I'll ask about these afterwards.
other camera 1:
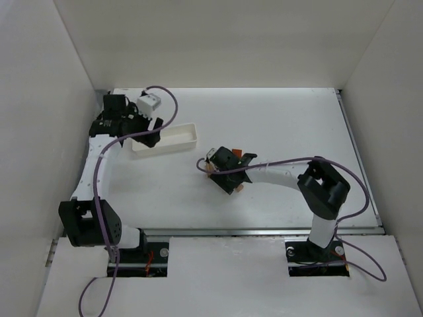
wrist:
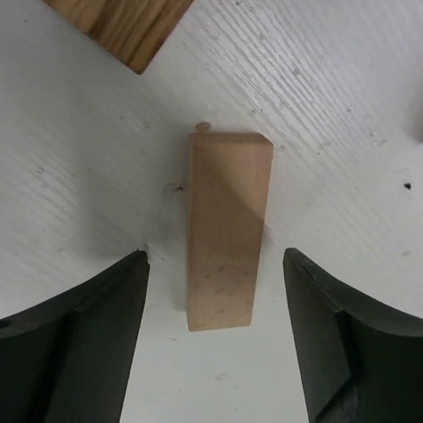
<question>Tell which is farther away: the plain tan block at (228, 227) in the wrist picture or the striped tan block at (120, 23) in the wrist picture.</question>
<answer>plain tan block</answer>
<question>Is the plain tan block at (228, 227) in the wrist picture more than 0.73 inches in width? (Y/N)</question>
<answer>Y</answer>
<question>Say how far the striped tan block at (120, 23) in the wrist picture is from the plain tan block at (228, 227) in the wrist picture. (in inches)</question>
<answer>3.1</answer>
